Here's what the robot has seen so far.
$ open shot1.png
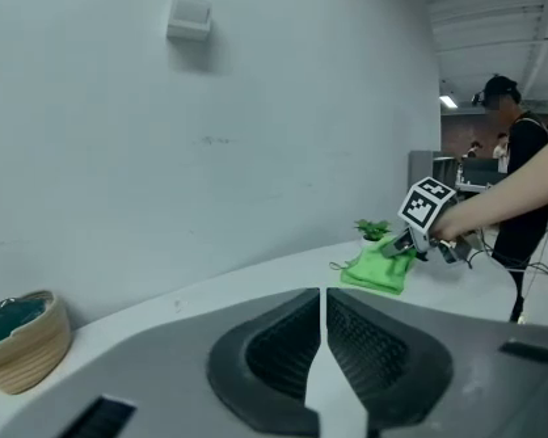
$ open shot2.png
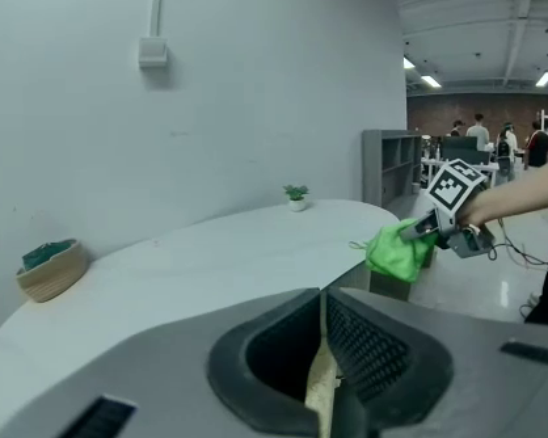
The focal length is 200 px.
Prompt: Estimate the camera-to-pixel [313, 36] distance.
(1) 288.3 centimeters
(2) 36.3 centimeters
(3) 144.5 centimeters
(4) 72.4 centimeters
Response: 4

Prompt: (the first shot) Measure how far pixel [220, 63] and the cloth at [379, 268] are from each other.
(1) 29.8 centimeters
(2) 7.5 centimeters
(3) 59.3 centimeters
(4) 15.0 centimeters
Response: 3

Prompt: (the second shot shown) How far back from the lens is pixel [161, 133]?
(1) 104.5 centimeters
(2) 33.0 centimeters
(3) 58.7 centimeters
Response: 3

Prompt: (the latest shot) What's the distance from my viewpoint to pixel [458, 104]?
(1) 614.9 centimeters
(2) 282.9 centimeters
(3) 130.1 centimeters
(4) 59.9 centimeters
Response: 2

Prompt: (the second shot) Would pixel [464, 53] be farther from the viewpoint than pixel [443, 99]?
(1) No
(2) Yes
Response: 1

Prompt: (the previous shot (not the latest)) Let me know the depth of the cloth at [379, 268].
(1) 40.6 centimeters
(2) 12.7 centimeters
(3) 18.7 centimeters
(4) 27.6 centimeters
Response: 1

